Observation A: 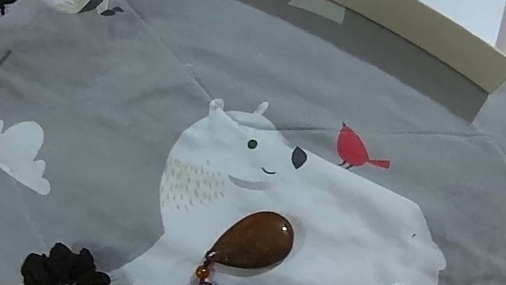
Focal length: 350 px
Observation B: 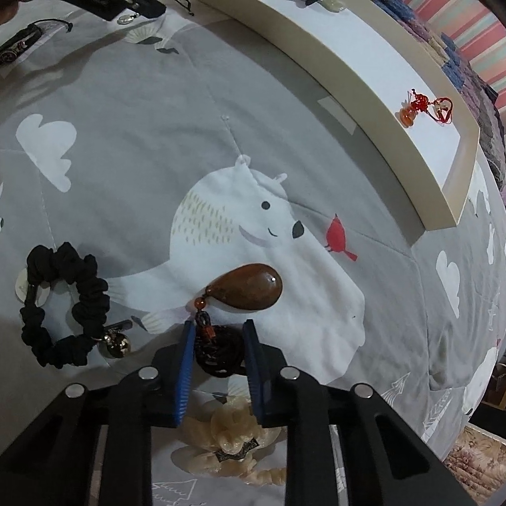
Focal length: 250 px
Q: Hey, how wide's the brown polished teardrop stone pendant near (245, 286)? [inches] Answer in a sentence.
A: A grasp on the brown polished teardrop stone pendant near (245, 286) requires a jaw opening of about 1 in.
